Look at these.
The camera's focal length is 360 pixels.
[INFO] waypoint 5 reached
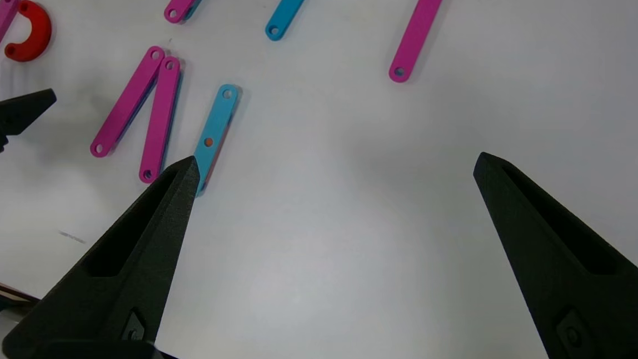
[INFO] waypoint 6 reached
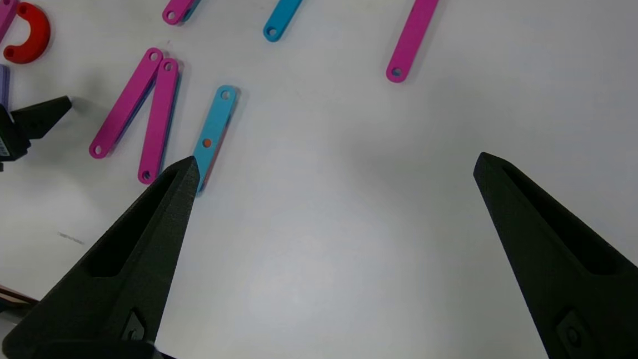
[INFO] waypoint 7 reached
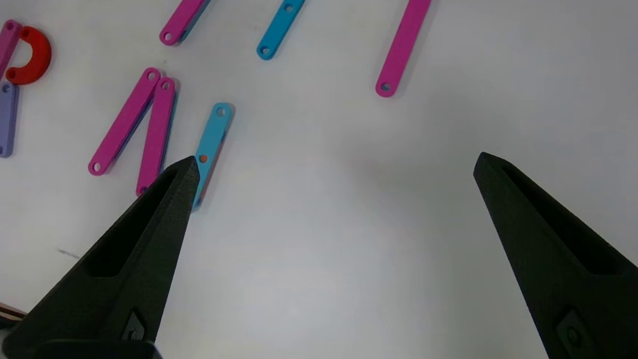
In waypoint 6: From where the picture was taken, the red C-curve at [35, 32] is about 386 mm away.
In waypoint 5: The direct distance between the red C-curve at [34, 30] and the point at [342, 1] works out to 335 mm.
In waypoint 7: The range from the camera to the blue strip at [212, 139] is 362 mm.
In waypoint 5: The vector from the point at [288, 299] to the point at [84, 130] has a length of 279 mm.
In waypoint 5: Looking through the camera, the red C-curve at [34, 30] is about 385 mm away.
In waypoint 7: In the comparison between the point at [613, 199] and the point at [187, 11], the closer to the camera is the point at [613, 199].
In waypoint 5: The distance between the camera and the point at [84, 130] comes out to 378 mm.
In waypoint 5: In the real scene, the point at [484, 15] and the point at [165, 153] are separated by 335 mm, point to point.
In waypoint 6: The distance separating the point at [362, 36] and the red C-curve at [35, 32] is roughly 354 mm.
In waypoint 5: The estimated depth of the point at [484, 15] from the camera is 339 mm.
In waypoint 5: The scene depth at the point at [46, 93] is 320 mm.
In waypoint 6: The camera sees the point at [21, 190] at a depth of 385 mm.
